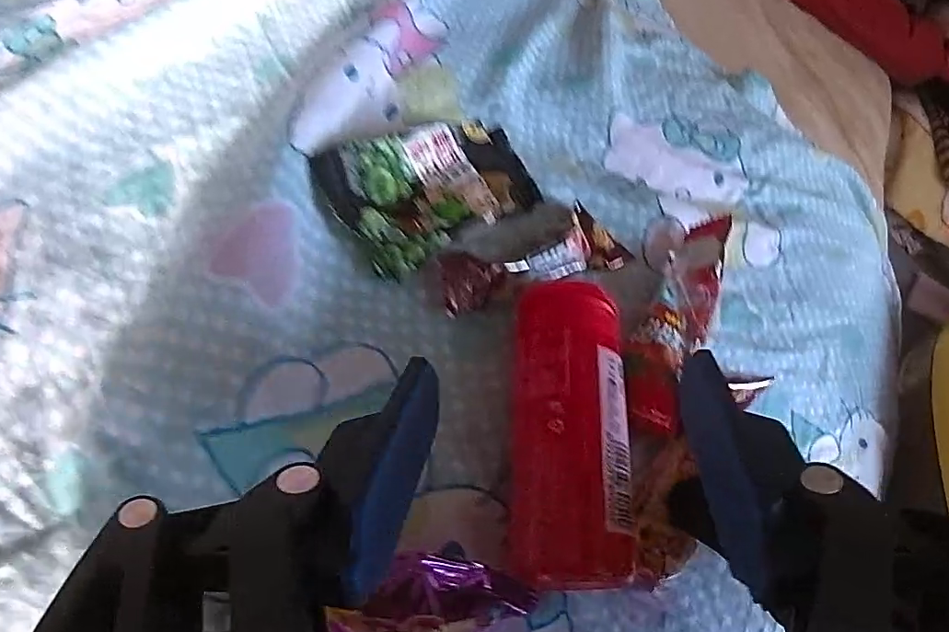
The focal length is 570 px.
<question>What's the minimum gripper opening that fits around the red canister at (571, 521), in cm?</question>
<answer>Around 3.3cm, I'd say.</answer>
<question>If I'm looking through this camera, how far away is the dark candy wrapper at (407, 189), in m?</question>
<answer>I'd say 0.196m.</answer>
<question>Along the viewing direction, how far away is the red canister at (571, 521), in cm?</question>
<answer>13.2cm or so.</answer>
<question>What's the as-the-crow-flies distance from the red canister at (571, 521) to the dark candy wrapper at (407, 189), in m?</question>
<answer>Roughly 0.124m in a straight line.</answer>
